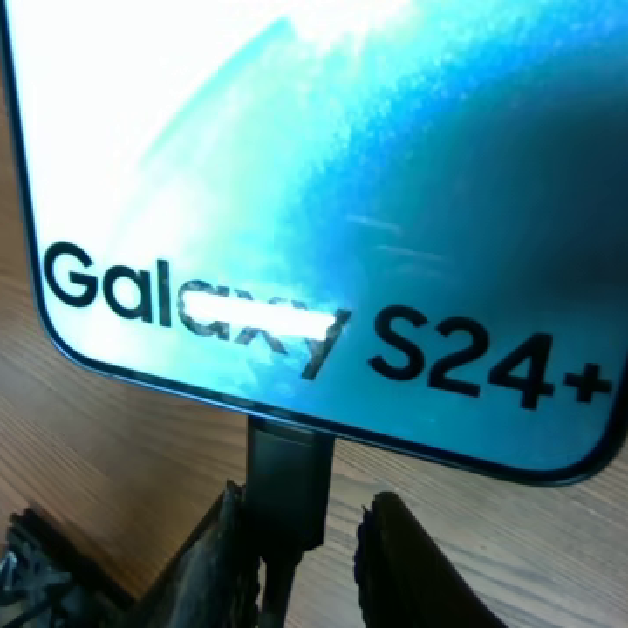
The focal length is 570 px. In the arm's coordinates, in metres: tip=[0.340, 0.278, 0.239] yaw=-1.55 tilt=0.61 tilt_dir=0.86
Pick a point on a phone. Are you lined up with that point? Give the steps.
Phone: pixel (361, 192)
Going straight down, the gripper lands at: (323, 519)
Gap right in the picture: about 0.018 m
Gap up in the picture: about 0.049 m
Picture right, in the arm's axes = (cos(yaw), sin(yaw)) = (cos(-1.55), sin(-1.55)) = (0.021, -1.000)
Picture up, in the arm's axes = (-sin(yaw), cos(yaw)) = (1.000, 0.021)
Move = gap right * picture right + gap up * picture up = 0.018 * (0.021, -1.000) + 0.049 * (1.000, 0.021) = (0.049, -0.017) m
Goal = tip + move = (0.340, 0.278) + (0.049, -0.017) = (0.389, 0.261) m
Length of the move = sqrt(0.049^2 + (-0.017)^2) = 0.052 m
Lined up (within 0.02 m)? 0.052 >= 0.02, so no
